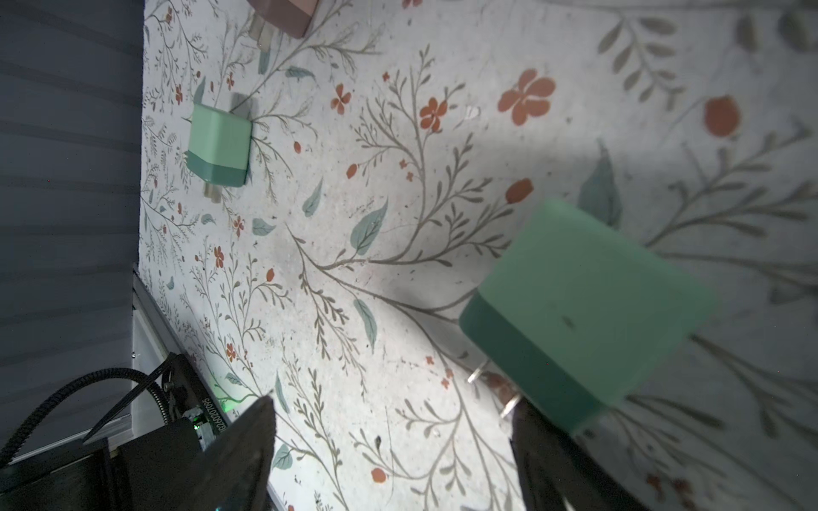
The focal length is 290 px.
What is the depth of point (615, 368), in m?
0.067
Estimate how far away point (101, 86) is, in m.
0.352
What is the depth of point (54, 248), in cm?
37.0
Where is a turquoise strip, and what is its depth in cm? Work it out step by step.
Pixel: (560, 398)
Edges: (514, 380), (540, 350)
Span in pixels = √((540 - 514)² + (380 - 350)²) = 40 px
True span ≈ 1.1 cm
Distance from the camera = focal length · true span / span in pixels = 290 · 1.1 / 40 = 8.0 cm
